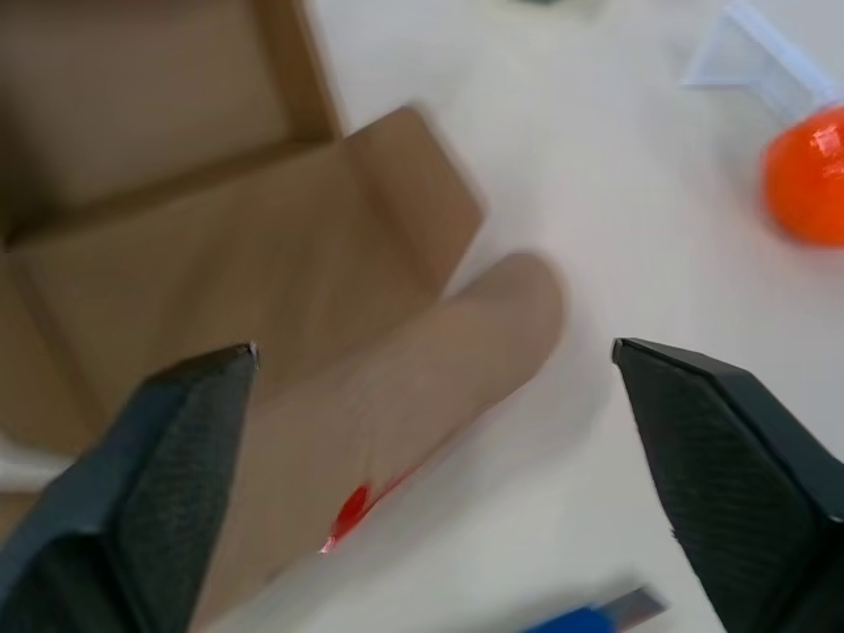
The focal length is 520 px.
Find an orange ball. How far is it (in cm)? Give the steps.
Location: (805, 161)
Edge pixels: (803, 121), (803, 240)
Size in pixels = 240 − 121 = 119 px
Real size ≈ 6.3 cm
Depth = focal length × real size / size in pixels = 520 × 6.3 / 119 = 27.5 cm
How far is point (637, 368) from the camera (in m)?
0.095
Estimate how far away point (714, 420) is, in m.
0.070
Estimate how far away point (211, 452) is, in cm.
7.8
